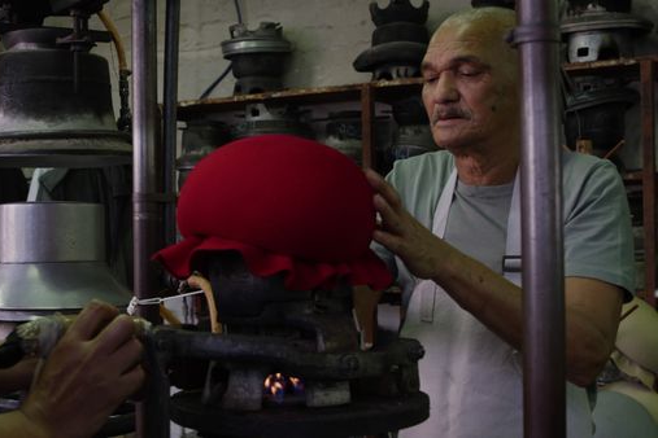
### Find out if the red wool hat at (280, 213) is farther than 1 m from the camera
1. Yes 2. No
1.

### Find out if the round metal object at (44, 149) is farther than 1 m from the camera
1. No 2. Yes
2.

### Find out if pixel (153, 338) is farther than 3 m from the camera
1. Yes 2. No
2.

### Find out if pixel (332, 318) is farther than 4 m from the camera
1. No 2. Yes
1.

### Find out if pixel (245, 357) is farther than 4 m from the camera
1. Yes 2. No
2.

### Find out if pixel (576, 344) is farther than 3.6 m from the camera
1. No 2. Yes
1.

